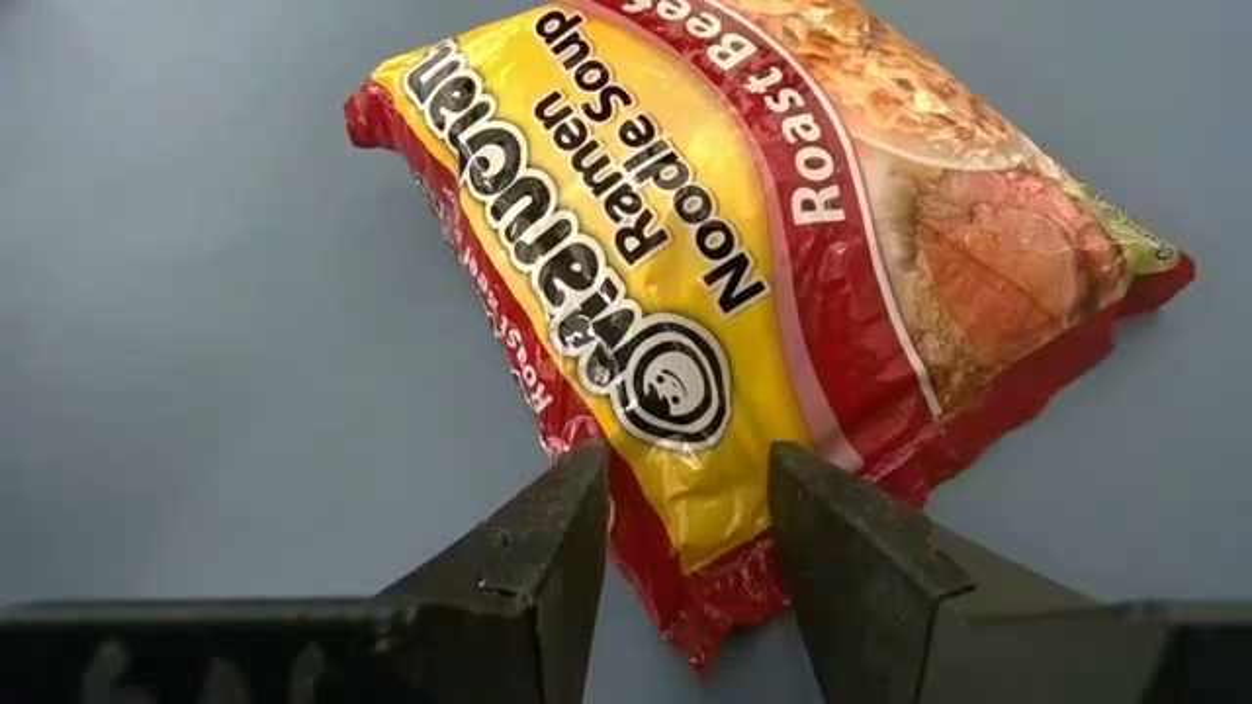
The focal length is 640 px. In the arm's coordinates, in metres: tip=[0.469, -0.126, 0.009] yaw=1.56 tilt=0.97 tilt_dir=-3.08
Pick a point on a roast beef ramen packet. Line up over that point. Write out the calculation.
Roast beef ramen packet: at (763, 276)
Going straight down, the gripper lands at: (690, 468)
Gap right in the picture ≈ 0.015 m
Gap up in the picture ≈ 0.024 m
Picture right, in the arm's axes = (cos(yaw), sin(yaw)) = (cos(1.56), sin(1.56)) = (0.011, 1.000)
Picture up, in the arm's axes = (-sin(yaw), cos(yaw)) = (-1.000, 0.011)
Move = gap right × picture right + gap up × picture up = 0.015 × (0.011, 1.000) + 0.024 × (-1.000, 0.011) = (-0.024, 0.015) m
Target = tip + move = (0.469, -0.126) + (-0.024, 0.015) = (0.445, -0.111) m
Length of the move = √((-0.024)² + 0.015²) = 0.028 m
Already lined up (within 0.02 m)? 0.028 ≥ 0.02, so no
